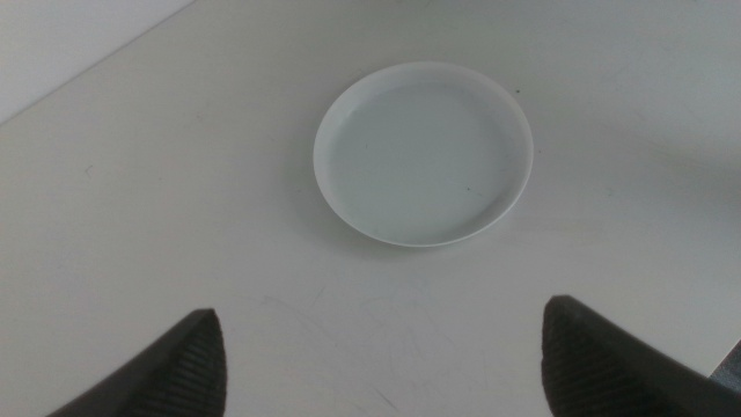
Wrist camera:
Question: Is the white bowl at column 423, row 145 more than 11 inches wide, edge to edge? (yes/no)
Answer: no

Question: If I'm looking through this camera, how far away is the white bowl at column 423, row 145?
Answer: Roughly 481 millimetres.

